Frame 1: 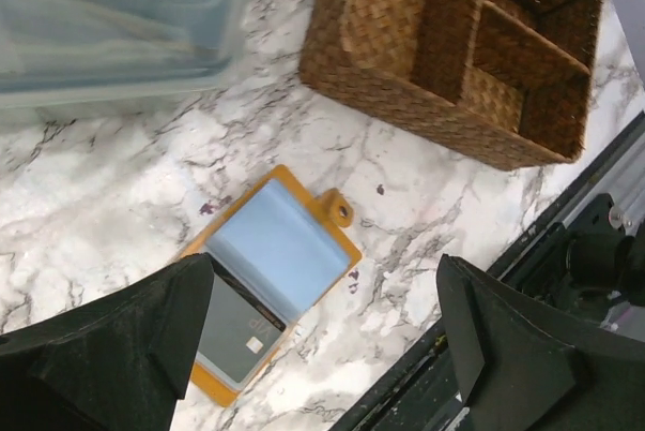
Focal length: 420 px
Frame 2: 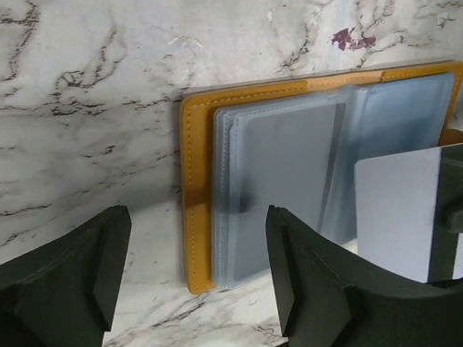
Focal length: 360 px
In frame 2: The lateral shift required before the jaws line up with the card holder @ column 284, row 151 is 3.8 centimetres right.
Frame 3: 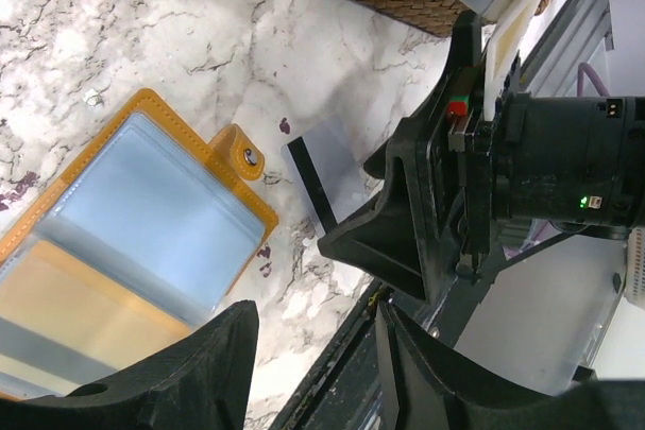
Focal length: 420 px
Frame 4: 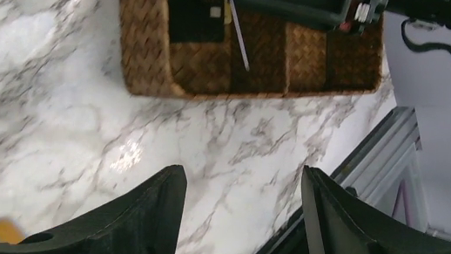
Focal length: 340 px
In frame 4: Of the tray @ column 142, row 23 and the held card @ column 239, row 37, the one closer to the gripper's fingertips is the tray.
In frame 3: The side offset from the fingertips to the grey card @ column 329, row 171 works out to 0.3 centimetres right.
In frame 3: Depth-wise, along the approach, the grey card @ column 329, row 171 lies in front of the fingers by 15.0 centimetres.
